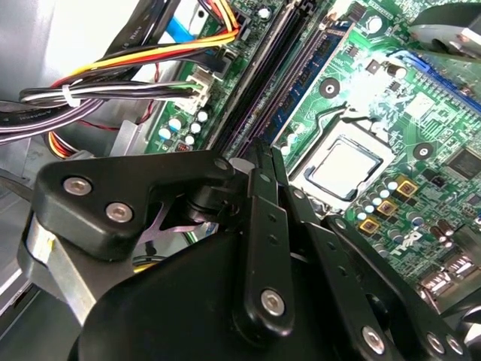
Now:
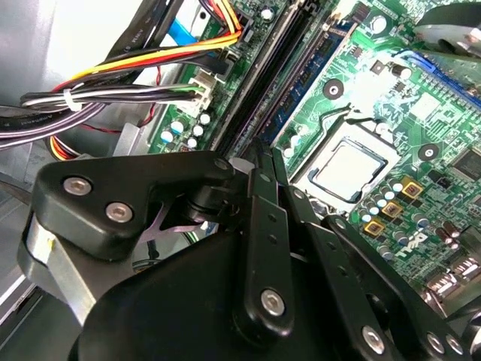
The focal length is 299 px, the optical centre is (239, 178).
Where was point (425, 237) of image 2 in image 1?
[420, 235]
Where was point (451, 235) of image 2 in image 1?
[445, 234]
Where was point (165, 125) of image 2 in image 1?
[163, 122]
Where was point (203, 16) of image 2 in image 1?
[201, 15]
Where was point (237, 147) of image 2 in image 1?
[234, 145]
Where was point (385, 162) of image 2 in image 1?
[381, 160]
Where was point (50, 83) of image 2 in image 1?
[49, 79]
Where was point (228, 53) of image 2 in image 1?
[226, 51]
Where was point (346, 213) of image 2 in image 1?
[341, 211]
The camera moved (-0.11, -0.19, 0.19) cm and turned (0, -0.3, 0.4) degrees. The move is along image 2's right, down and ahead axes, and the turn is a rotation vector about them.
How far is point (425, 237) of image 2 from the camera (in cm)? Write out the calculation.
In image 1: (420, 235)
Lens distortion: small
Without the rotation = (420, 235) rotated by (0, 0.3, -0.4) degrees = (423, 234)
Parallax in y = 234 - 237 = -3 px, too small to triangulate
Depth ≈ 22.0 cm
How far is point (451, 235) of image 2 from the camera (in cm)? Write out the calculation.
In image 1: (445, 234)
Lens distortion: small
Without the rotation = (445, 234) rotated by (0, 0.3, -0.4) degrees = (448, 233)
Parallax in x = 448 - 451 = -3 px, too small to triangulate
Depth ≈ 21.1 cm
